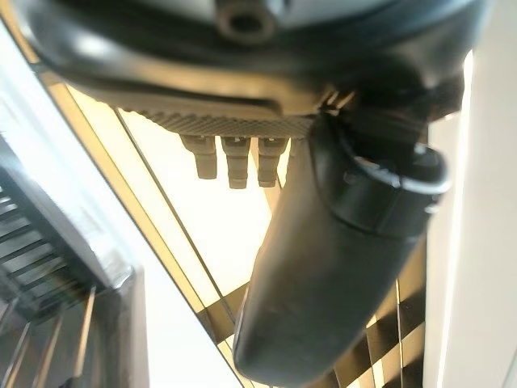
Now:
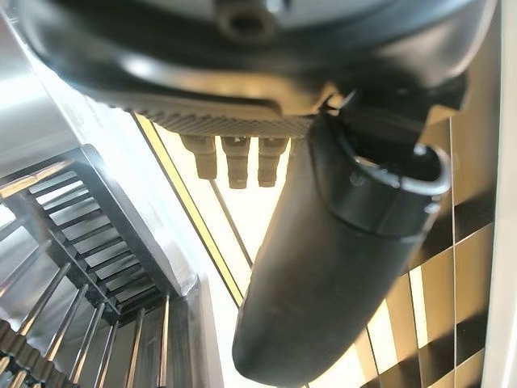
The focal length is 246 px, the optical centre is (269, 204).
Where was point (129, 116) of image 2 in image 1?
[44, 91]
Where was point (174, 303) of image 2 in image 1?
[104, 296]
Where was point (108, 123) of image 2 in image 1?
[17, 97]
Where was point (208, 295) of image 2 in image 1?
[142, 285]
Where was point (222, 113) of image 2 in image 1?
on the gripper
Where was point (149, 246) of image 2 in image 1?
[69, 234]
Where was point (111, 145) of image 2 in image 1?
[20, 121]
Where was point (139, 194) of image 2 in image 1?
[56, 177]
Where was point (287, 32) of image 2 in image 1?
on the gripper
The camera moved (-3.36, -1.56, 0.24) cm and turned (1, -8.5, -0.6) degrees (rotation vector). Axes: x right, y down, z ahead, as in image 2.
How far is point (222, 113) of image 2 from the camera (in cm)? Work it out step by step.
In image 1: it moves with the camera, so can't triangulate
Estimated depth ≈ 6.3 cm
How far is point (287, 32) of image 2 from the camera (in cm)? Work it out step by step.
In image 1: it moves with the camera, so can't triangulate
Estimated depth ≈ 4.5 cm
